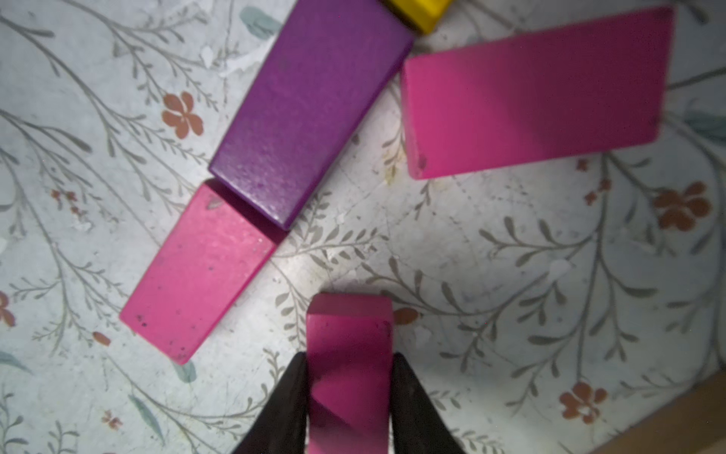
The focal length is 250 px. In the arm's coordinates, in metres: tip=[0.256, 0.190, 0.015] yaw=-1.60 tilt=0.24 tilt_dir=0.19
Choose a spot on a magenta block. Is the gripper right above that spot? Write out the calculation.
Magenta block: at (349, 326)
Spot straight below the gripper: (353, 367)
Error right in the image ~ -0.002 m
Error up in the image ~ 0.024 m
Image right, in the arm's axes = (cos(yaw), sin(yaw)) = (cos(-1.60), sin(-1.60)) = (-0.029, -1.000)
Image up, in the arm's axes = (-sin(yaw), cos(yaw)) = (1.000, -0.029)
Move = error right * image right + error up * image up = -0.002 * (-0.029, -1.000) + 0.024 * (1.000, -0.029) = (0.024, 0.001) m
Goal = tip + move = (0.256, 0.190) + (0.024, 0.001) = (0.280, 0.191) m
Distance to move = sqrt(0.024**2 + 0.001**2) = 0.024 m
Lined up (within 0.02 m)? 0.024 >= 0.02, so no
